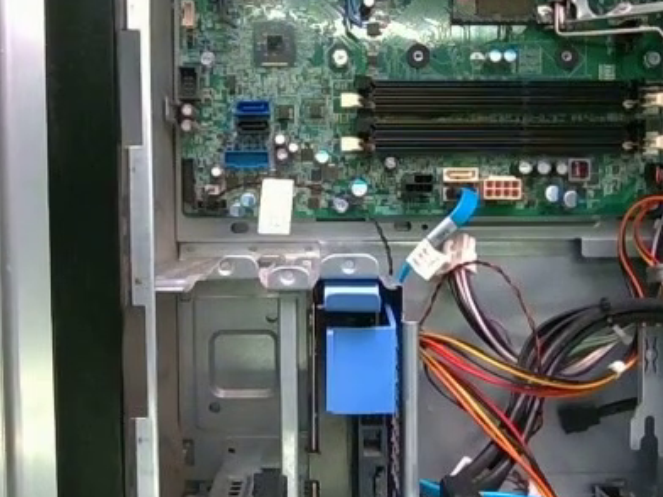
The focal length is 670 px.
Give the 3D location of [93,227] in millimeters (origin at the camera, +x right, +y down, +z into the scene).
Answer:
(-64, -6, 179)

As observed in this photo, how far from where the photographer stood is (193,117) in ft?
1.077

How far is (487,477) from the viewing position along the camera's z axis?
0.937ft

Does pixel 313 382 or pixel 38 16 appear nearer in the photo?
pixel 313 382

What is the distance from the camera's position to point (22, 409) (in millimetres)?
356

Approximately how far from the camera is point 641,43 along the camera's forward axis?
33.7 cm

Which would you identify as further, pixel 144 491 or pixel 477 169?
pixel 477 169

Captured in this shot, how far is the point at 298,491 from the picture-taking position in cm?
20.6

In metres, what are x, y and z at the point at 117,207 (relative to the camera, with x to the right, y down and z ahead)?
(-0.058, -0.011, 0.179)

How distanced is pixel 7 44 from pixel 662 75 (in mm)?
339

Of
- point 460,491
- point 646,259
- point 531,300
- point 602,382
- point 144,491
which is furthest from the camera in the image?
point 531,300

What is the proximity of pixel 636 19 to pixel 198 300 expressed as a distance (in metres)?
0.263

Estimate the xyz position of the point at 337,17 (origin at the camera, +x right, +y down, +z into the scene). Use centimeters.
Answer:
(0.3, -11.5, 33.2)

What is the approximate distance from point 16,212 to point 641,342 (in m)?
0.317

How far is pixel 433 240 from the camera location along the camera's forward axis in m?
0.289

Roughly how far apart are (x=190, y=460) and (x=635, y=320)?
0.231m

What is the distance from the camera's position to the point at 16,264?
353mm

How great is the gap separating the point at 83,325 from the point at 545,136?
244mm

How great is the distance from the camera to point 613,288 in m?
0.354

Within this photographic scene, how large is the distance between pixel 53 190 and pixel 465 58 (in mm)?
226

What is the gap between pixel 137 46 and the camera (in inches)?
7.19

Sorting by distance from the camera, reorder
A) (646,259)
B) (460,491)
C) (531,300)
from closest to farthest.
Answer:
(460,491)
(646,259)
(531,300)

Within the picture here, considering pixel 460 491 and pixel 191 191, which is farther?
pixel 191 191
